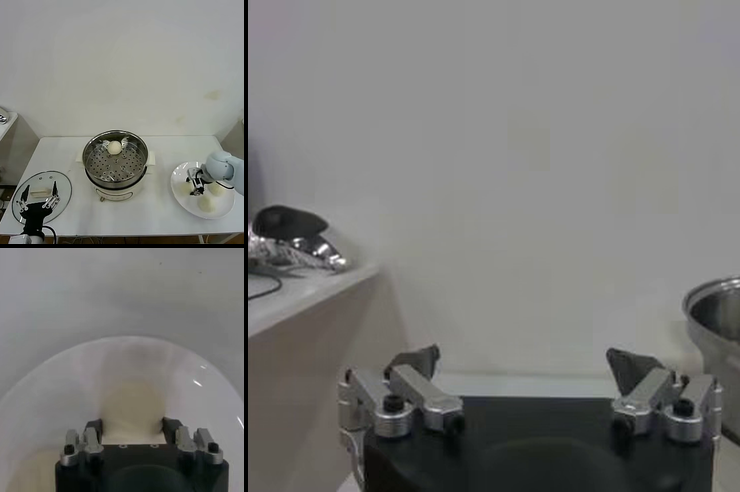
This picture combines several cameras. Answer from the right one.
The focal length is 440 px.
Q: Of the spot at pixel (302, 127) and the spot at pixel (517, 65), which one is farther from the camera?
A: The spot at pixel (302, 127)
Q: what depth is the spot at pixel (520, 244) at
A: 73.6 centimetres
Q: Between the spot at pixel (413, 206) and the spot at pixel (644, 80), which is nearer the lens?
A: The spot at pixel (644, 80)
